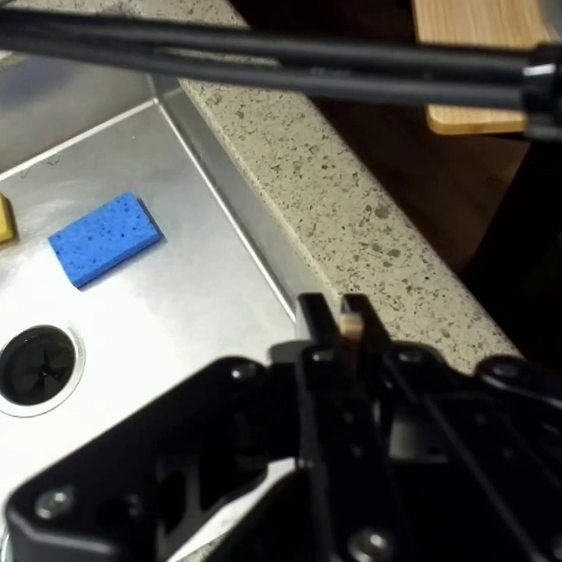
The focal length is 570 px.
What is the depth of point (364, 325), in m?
0.148
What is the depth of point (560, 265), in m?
1.295
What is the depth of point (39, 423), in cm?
58.6
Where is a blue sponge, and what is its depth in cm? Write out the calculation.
Pixel: (115, 231)
Endpoints: (62, 264), (146, 213)
Span in pixels = √((146 - 62)² + (264 - 213)²) = 98 px
Actual span ≈ 11.0 cm
Distance from the camera = focal length × actual span / span in pixels = 570 × 11.0 / 98 = 64.0 cm
